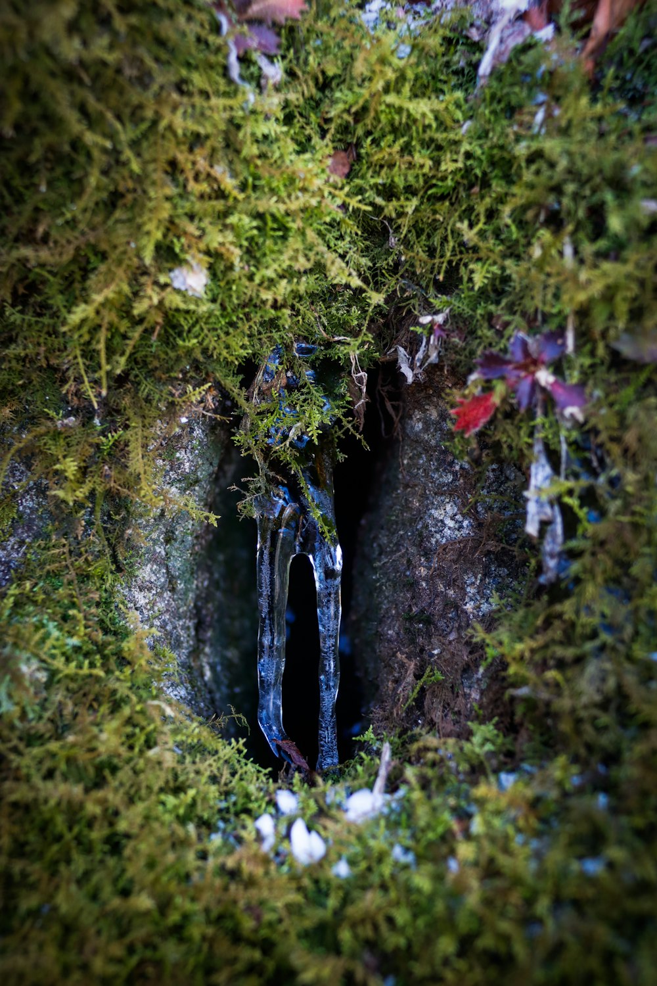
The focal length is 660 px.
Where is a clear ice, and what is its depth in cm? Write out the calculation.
Position in the image: (277, 558)
Opposite edges: (297, 345), (318, 768)
Span in the image = sqrt((318 - 297)**2 + (768 - 345)**2) = 424 px
True span ~ 15.0 cm
Distance = focal length * true span / span in the image = 660 * 15.0 / 424 = 23.3 cm
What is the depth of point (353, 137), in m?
0.192
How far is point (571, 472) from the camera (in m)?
0.177
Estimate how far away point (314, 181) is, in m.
0.182
